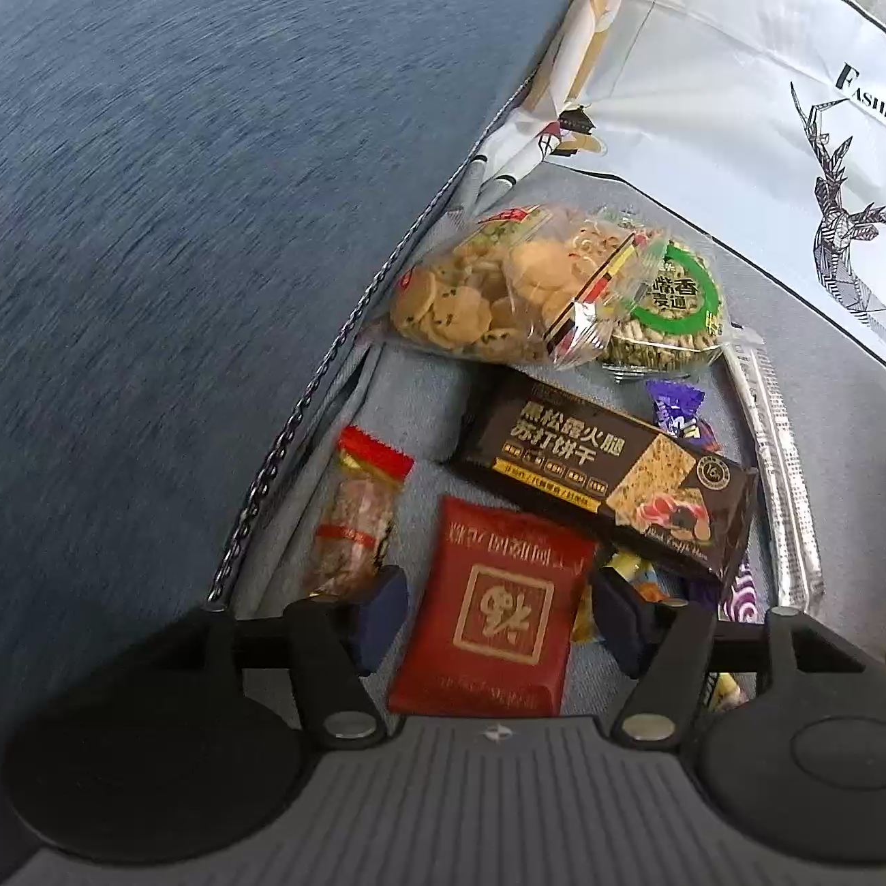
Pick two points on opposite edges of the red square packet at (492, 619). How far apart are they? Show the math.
Physical size ≈ 5.0 cm
Opposite edges: (421, 604), (569, 637)
Size in pixels = √((569 - 421)² + (637 - 604)²) = 152 px
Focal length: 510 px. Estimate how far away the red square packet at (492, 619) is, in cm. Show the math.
Depth = focal length · physical size / size in pixels = 510 · 5.0 / 152 = 16.8 cm
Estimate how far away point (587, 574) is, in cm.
17.0
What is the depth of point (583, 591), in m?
0.168
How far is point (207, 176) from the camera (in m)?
0.065
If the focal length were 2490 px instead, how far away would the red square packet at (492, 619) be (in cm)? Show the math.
Depth = focal length · physical size / size in pixels = 2490 · 5.0 / 152 = 81.9 cm
